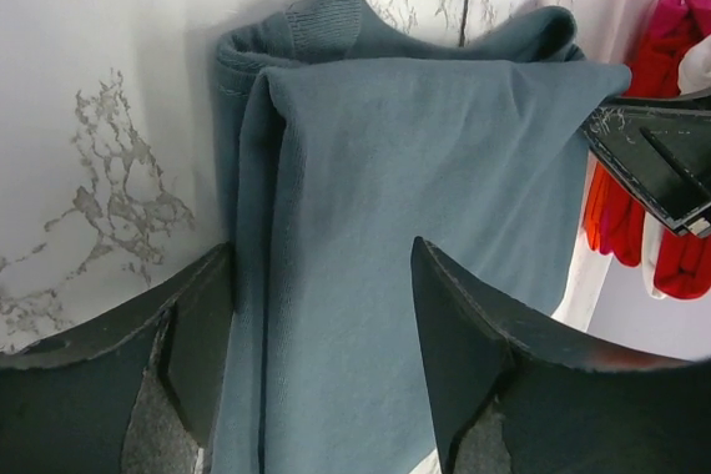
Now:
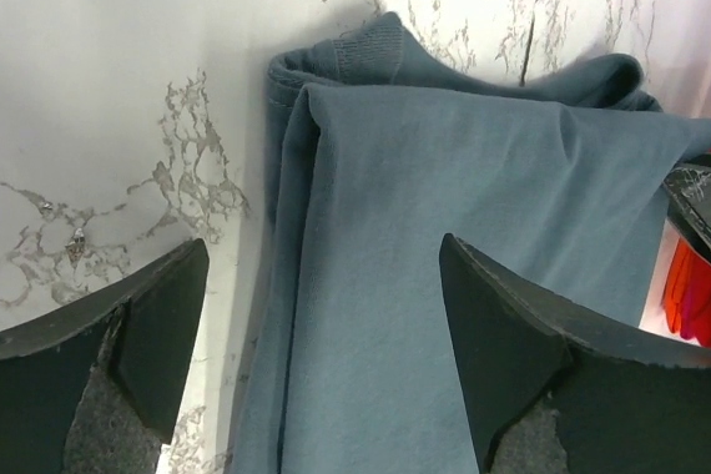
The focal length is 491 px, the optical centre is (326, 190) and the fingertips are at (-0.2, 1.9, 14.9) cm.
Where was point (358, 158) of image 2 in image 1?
[325, 145]
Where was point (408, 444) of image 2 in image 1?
[382, 415]
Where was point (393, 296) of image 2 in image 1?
[362, 277]
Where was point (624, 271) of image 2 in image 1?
[559, 212]
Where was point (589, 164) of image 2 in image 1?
[540, 121]
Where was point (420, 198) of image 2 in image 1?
[385, 177]
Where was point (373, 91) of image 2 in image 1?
[336, 69]
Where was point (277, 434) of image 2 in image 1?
[257, 439]
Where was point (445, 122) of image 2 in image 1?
[407, 94]
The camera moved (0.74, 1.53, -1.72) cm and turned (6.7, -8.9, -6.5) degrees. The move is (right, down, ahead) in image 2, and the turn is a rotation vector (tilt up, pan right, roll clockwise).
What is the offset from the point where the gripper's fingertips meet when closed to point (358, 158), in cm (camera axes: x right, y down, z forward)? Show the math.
In image 1: (325, 145)
Lens distortion: small
Corrected for the turn = (325, 145) rotated by (-6.7, 8.9, 6.5) degrees = (404, 207)
Shift in y = 207 − 158 = 49 px
Pixels from centre = 207 − 190 = 17 px
Depth = (focal length × move down − pixels from centre × move ahead) / shift = (491 × 1.53 − 17 × (-1.72)) / 49 = (751.23 − (-29.24)) / 49 = 780.47 / 49 = 15.9 cm
Right of the camera = (x − centre x) × depth / focal length = (358 − 326) × 15.9 / 491 = 1.0 cm
Down from the camera = (y − centre y) × depth / focal length = (158 − 190) × 15.9 / 491 = -1.0 cm
Offset = (right, down, depth) − fingertips = (1.0, -1.0, 15.9) − (-0.2, 1.9, 14.9) = (1.2, -2.9, 1.0) cm
Between the fingers? no
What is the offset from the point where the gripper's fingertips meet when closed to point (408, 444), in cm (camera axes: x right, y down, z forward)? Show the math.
In image 1: (382, 415)
Lens distortion: small
Corrected for the turn = (382, 415) rotated by (-6.7, 8.9, 6.5) degrees = (435, 506)
Shift in y = 506 − 444 = 62 px
Pixels from centre = 506 − 190 = 316 px
Depth = (focal length × move down − pixels from centre × move ahead) / shift = (491 × 1.53 − 316 × (-1.72)) / 62 = (751.23 − (-543.52)) / 62 = 1294.75 / 62 = 20.9 cm
Right of the camera = (x − centre x) × depth / focal length = (408 − 326) × 20.9 / 491 = 3.5 cm
Down from the camera = (y − centre y) × depth / focal length = (444 − 190) × 20.9 / 491 = 10.8 cm
Offset = (right, down, depth) − fingertips = (3.5, 10.8, 20.9) − (-0.2, 1.9, 14.9) = (3.7, 8.9, 6.0) cm
Between the fingers? no
